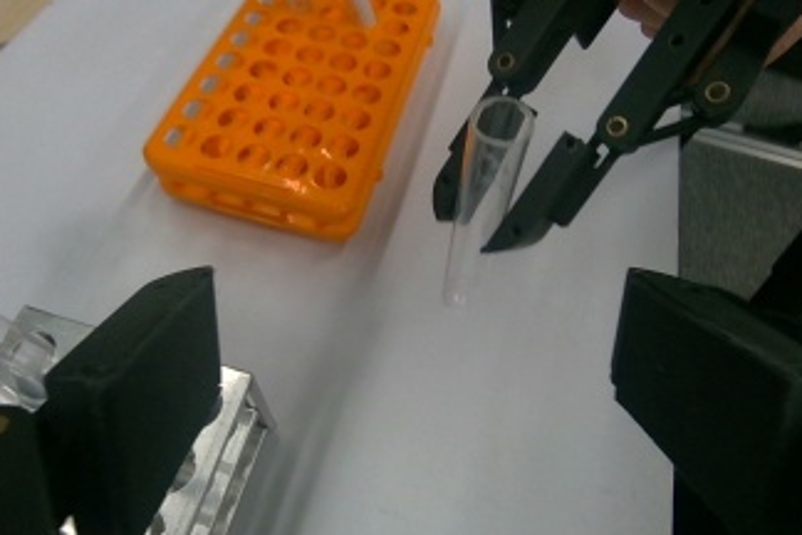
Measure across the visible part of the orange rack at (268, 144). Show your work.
Actual size ~ 12.6 cm
Edges: (212, 46), (399, 114)
Size in pixels = sqrt((399 - 212)**2 + (114 - 46)**2) = 199 px
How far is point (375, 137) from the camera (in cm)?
30.6
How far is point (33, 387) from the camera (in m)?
0.202
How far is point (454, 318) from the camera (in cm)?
30.4
